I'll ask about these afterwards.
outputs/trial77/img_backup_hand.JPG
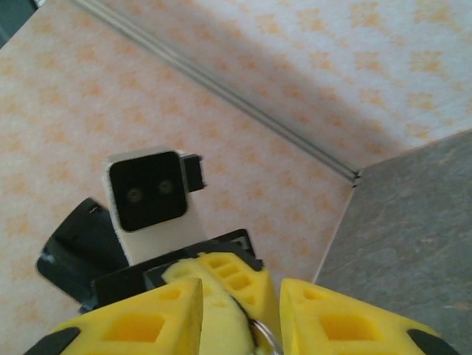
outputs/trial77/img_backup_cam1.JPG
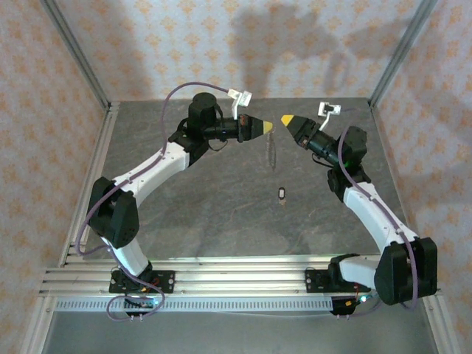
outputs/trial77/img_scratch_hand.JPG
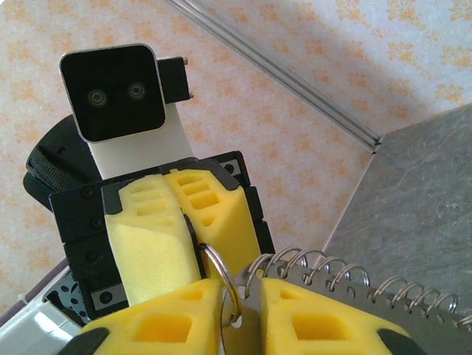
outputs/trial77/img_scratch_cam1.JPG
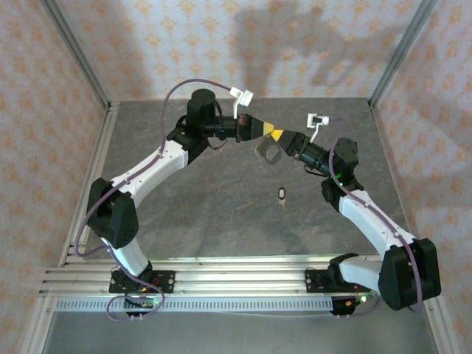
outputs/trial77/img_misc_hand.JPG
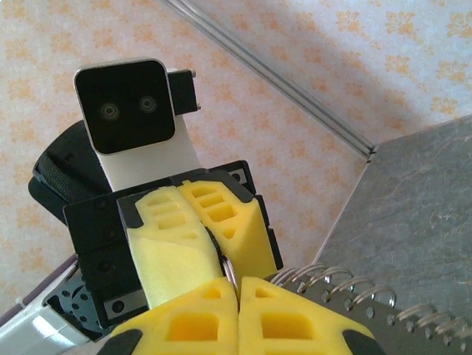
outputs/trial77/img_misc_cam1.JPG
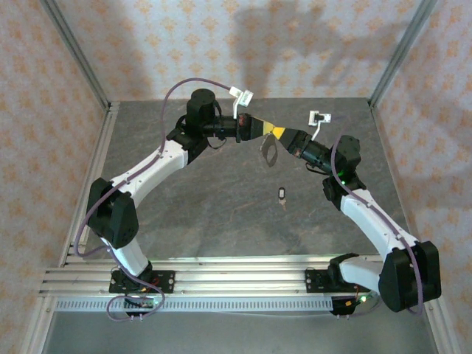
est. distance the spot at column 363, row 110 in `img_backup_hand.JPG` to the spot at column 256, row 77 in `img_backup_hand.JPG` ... 26.2 cm.
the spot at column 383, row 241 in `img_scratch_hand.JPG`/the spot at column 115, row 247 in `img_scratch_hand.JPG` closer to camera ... The spot at column 115, row 247 in `img_scratch_hand.JPG`.
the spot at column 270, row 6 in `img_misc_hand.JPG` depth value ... 66.7 cm.
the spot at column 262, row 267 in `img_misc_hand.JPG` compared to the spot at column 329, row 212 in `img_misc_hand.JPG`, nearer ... The spot at column 262, row 267 in `img_misc_hand.JPG`.
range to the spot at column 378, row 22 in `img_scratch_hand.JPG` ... 56.1 cm.
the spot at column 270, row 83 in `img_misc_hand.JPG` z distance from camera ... 86.4 cm.
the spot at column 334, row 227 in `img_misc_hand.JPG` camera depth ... 80.2 cm.
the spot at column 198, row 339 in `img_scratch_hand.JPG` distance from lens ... 6.2 cm.
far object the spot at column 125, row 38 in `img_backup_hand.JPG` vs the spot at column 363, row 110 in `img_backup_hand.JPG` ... The spot at column 125, row 38 in `img_backup_hand.JPG`.
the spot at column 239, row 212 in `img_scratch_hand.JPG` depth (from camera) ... 11.2 cm.
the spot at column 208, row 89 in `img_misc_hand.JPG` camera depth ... 83.2 cm.
